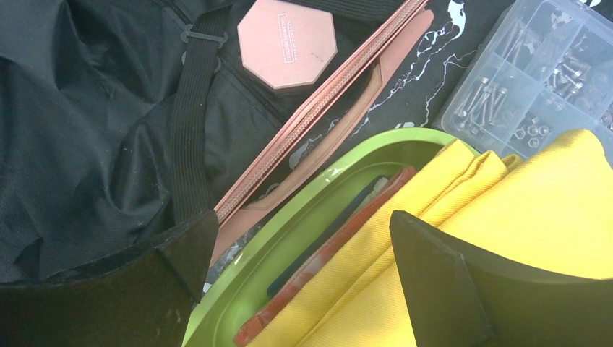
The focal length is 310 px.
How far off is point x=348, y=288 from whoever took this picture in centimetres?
17.9 cm.
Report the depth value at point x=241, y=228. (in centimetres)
18.1 cm.
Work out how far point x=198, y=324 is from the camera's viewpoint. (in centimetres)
19.1 cm.
